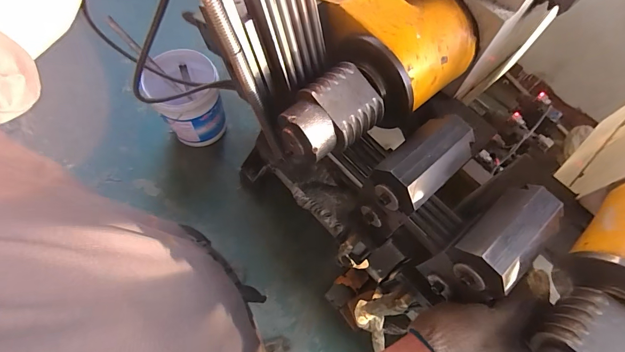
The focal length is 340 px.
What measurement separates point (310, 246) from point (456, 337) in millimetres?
1204

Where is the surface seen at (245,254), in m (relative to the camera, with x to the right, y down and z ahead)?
(-0.310, 0.362, 1.584)

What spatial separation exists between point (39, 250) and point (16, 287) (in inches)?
1.26

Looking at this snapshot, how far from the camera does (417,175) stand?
352mm

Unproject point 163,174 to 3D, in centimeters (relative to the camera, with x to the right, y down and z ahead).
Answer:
(-71.7, -0.6, 166.2)

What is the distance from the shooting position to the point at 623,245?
33.3 cm

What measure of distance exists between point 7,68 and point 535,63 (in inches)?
79.61

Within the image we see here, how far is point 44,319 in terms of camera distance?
0.662 feet

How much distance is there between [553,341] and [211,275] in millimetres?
357

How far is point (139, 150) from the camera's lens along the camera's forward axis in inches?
67.04

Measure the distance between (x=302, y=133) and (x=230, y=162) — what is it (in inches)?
53.31

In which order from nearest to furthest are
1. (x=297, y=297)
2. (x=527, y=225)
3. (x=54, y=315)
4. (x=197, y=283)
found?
(x=54, y=315) → (x=527, y=225) → (x=197, y=283) → (x=297, y=297)

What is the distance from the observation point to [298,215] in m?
1.575

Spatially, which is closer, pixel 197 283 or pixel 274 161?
pixel 197 283

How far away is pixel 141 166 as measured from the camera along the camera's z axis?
5.490 feet

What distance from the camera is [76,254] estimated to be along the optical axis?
0.824 feet

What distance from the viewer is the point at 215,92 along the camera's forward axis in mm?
1414

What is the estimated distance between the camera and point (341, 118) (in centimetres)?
38.1

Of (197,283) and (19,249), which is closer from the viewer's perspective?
(19,249)

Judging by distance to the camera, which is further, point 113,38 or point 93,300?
point 113,38

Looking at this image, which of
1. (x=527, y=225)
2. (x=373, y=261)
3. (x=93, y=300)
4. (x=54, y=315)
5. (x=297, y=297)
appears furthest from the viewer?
(x=297, y=297)

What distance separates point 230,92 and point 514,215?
1532 mm

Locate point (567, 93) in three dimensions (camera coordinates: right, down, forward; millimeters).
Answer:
(1264, -412, 1711)
